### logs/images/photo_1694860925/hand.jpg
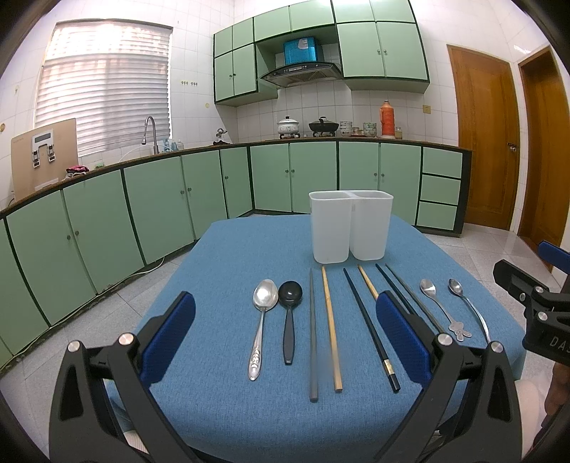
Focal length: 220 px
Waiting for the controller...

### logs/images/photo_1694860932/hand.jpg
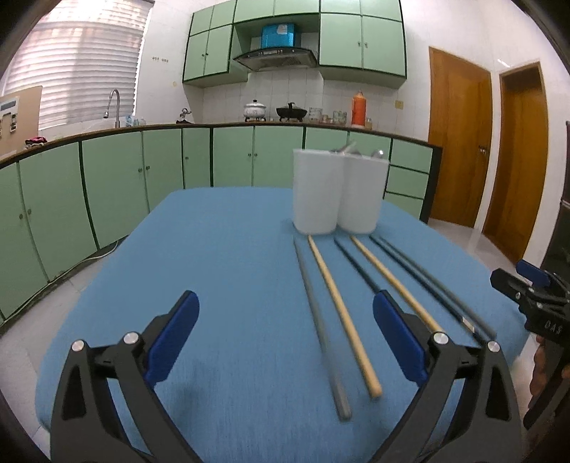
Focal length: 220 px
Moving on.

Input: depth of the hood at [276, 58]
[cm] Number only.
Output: 166
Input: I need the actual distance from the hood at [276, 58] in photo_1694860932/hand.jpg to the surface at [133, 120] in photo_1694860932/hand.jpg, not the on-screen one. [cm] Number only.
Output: 152
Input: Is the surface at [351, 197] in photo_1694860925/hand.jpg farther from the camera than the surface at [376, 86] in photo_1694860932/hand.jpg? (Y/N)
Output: N
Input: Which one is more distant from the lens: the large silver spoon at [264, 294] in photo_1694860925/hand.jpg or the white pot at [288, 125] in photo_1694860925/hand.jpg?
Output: white pot
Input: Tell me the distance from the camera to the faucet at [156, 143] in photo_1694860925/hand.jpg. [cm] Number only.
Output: 160
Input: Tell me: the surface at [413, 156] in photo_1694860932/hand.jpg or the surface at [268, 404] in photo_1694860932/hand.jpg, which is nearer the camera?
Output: surface at [268, 404] in photo_1694860932/hand.jpg
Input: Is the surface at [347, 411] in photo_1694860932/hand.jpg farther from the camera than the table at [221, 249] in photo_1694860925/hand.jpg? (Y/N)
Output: N
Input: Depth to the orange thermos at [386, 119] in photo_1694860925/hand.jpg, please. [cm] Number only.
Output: 155
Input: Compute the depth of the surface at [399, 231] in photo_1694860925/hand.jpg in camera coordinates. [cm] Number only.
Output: 52
